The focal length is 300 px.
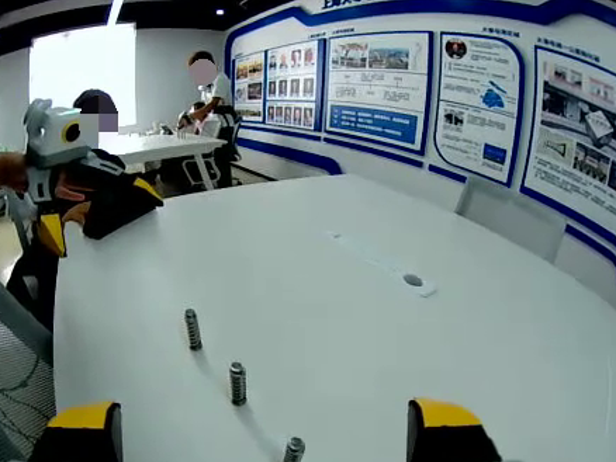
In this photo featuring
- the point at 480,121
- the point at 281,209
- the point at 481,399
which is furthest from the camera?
the point at 480,121

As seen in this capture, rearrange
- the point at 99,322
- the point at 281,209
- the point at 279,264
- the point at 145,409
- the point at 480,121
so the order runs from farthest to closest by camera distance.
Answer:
the point at 480,121 > the point at 281,209 > the point at 279,264 > the point at 99,322 > the point at 145,409

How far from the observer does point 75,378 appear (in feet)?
0.780

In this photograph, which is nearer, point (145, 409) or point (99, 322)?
point (145, 409)

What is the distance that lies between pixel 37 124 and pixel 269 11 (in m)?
4.092

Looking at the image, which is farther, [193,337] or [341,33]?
[341,33]

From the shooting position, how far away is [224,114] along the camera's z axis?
8.677ft

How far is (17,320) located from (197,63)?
2.794 metres

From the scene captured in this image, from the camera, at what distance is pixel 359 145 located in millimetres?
2740

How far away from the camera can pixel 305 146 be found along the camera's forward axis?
333.0cm

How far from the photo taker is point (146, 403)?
238 mm

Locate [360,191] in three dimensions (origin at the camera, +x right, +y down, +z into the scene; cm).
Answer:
(19.6, -14.7, 108.5)

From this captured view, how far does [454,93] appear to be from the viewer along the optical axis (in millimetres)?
1858

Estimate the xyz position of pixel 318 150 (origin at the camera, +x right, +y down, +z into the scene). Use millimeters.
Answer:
(131, -884, 3200)

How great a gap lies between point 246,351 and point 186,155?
7.046ft

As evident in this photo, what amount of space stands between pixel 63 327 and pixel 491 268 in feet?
2.873

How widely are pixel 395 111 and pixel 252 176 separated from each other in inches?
99.16

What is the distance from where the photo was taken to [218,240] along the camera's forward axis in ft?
1.997

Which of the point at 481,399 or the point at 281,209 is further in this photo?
the point at 281,209

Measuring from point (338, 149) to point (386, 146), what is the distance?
0.597 metres

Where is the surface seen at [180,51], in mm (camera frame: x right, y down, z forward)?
(-1858, -2939, 3772)

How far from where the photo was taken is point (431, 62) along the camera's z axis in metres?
1.918

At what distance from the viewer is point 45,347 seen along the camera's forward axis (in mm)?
270
